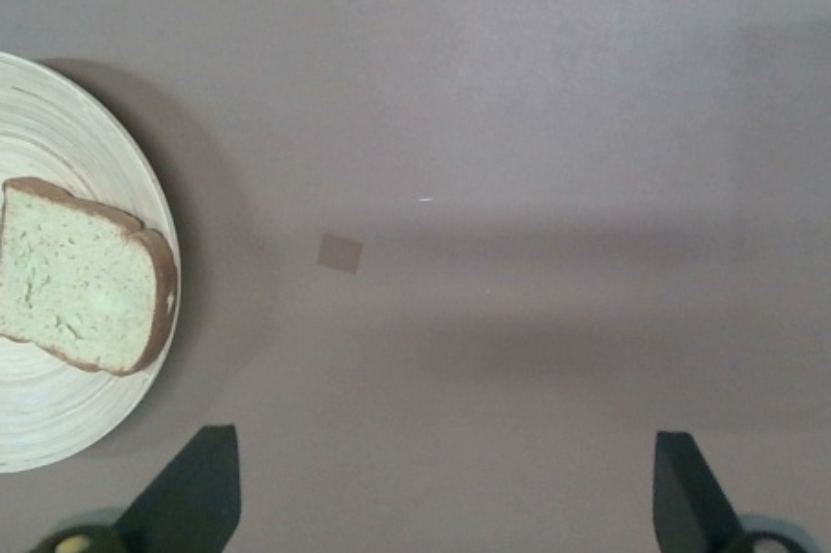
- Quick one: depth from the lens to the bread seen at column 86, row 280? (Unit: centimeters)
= 47.7
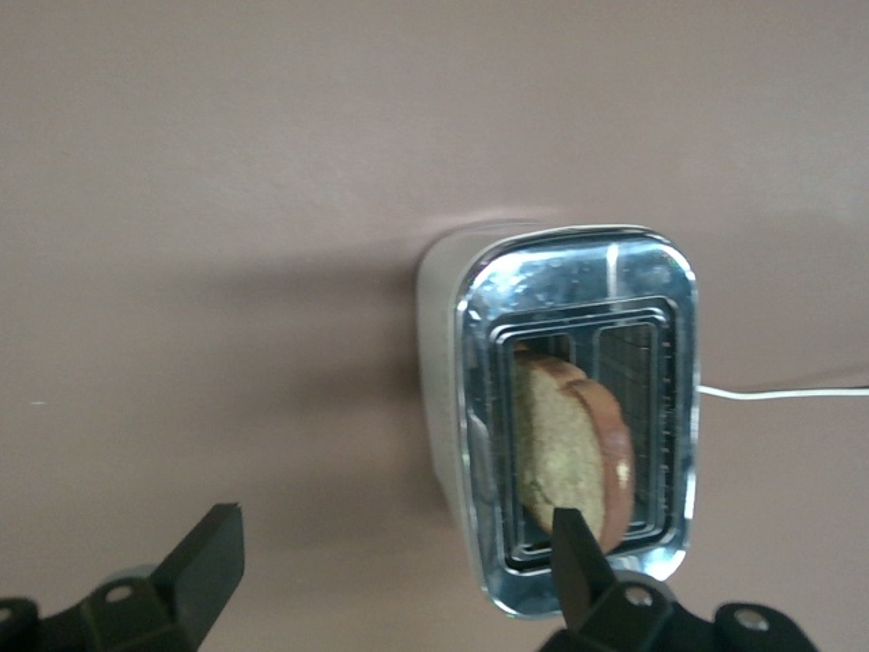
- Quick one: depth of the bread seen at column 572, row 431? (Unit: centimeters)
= 28.3
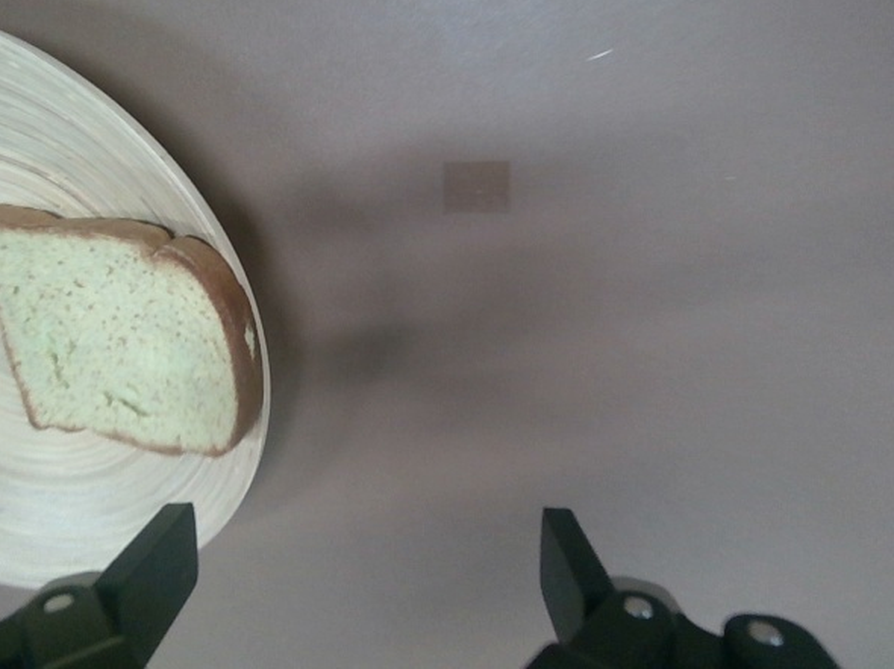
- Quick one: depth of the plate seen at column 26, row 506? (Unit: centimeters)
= 34.9
